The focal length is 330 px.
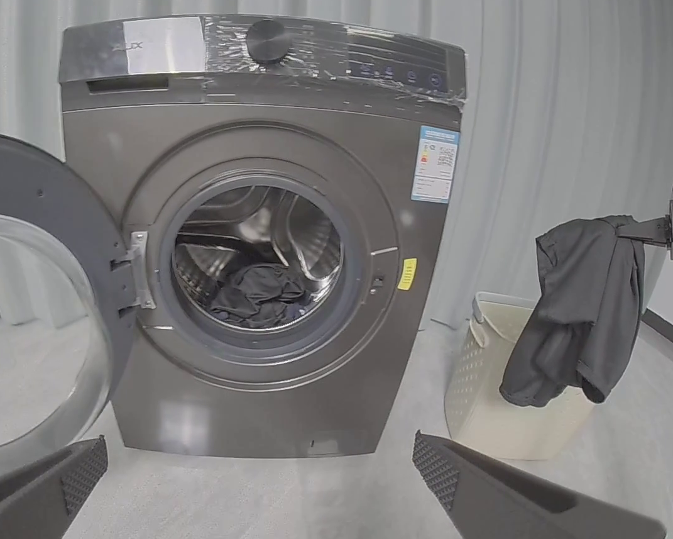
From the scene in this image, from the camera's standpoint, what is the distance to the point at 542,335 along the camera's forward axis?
49.4 cm

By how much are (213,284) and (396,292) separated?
43.4 cm

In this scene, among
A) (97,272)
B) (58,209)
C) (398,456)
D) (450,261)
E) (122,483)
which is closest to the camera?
(58,209)

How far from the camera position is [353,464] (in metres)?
0.710

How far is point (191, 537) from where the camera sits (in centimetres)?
46.1

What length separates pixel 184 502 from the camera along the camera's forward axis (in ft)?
1.716

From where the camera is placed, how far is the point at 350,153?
45.4 centimetres

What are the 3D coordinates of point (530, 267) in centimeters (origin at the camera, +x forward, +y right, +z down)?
(140.4, 86.9, -1.1)

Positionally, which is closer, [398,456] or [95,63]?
[95,63]

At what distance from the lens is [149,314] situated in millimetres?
479

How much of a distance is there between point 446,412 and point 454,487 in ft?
3.073

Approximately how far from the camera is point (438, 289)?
1.303 metres

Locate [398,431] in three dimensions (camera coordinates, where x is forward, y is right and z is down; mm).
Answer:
(832, 178, 427)

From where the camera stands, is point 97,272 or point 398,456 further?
point 398,456

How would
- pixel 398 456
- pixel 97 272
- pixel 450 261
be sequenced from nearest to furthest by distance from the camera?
pixel 97 272
pixel 398 456
pixel 450 261

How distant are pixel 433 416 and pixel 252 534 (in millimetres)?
593

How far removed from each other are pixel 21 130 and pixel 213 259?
0.761 m

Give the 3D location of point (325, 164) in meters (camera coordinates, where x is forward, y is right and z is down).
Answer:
(0.458, -0.013, -0.149)

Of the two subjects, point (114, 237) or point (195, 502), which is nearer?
point (114, 237)

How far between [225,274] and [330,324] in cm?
34.5

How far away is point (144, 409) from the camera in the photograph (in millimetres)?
541

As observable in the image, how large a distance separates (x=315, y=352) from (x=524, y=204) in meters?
1.115

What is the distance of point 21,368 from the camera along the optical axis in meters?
0.675
